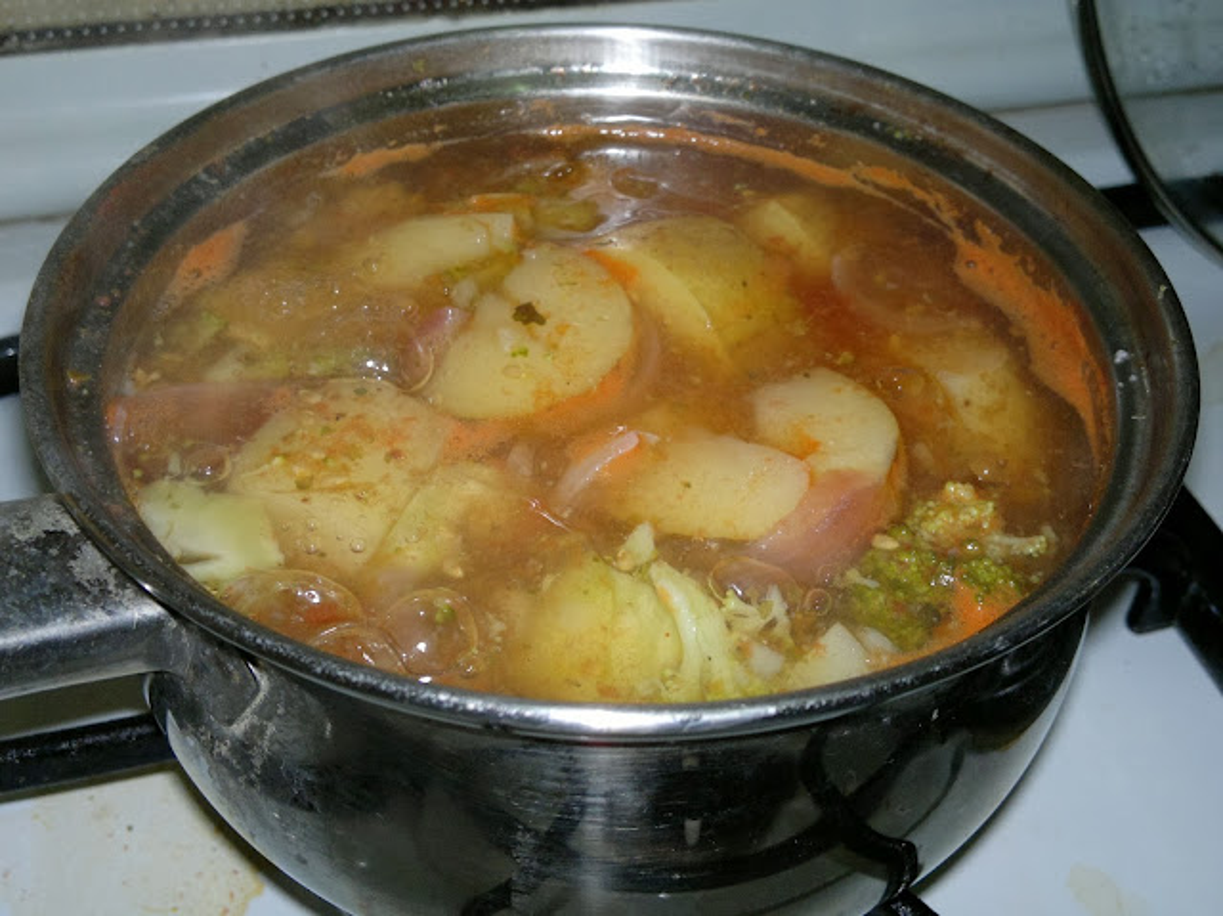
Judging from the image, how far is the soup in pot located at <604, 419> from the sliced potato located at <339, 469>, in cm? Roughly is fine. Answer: Around 5 cm.
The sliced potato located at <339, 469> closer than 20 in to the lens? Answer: yes
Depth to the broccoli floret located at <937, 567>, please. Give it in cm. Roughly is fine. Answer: 32 cm, roughly.
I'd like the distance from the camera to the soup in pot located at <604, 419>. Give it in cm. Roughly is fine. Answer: About 34 cm.
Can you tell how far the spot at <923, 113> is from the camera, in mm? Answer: About 376 mm.
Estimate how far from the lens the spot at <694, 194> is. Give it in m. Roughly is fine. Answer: The camera is 0.39 m from the spot at <694, 194>.
